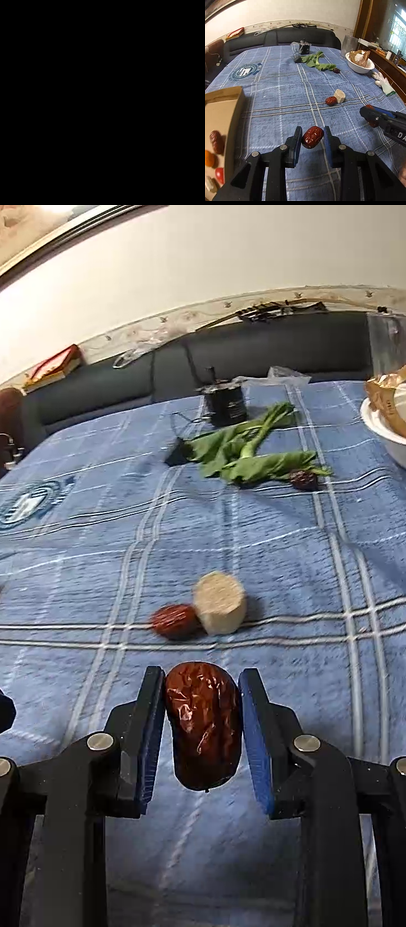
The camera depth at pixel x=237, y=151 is 13 centimetres.
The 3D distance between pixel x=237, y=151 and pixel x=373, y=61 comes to 109 centimetres.
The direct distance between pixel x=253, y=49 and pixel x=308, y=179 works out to 69 centimetres.
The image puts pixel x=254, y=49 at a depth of 50 centimetres.
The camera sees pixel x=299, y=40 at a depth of 106 centimetres.
